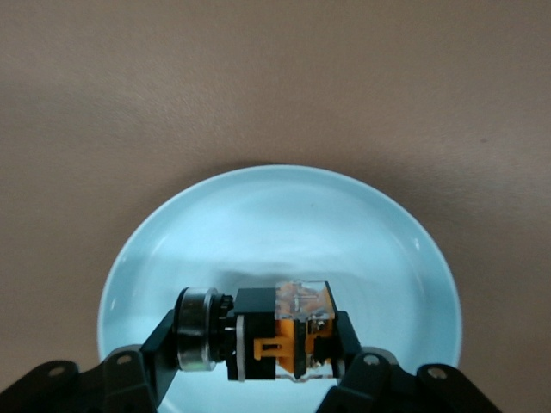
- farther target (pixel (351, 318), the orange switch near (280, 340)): pixel (351, 318)
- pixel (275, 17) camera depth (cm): 16
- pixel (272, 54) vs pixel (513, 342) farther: pixel (513, 342)
